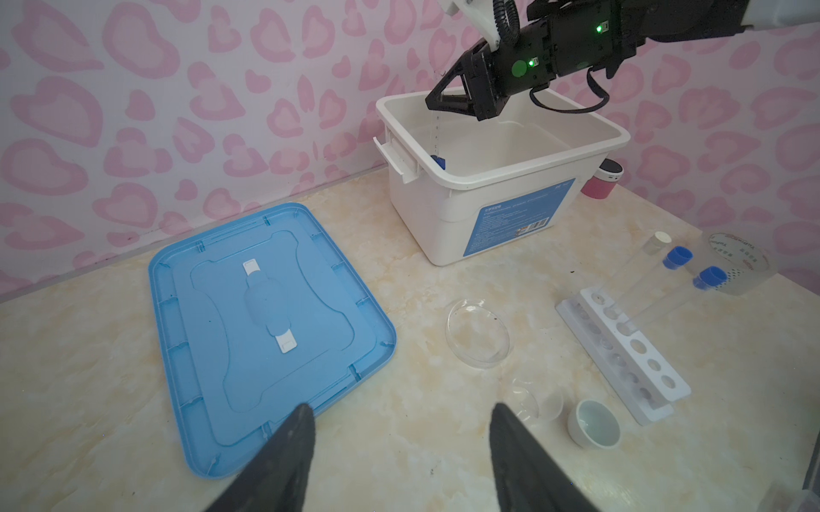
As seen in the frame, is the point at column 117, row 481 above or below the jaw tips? Below.
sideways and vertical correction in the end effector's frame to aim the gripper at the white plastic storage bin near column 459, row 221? 8.5 cm to the right / 4.6 cm down.
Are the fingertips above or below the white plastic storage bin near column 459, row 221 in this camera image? Below.
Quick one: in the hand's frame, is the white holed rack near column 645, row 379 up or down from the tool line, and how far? 17.1 cm down.
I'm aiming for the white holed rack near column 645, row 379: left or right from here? Right.
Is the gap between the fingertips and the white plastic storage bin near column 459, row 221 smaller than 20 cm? No.
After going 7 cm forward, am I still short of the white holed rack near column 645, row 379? Yes.
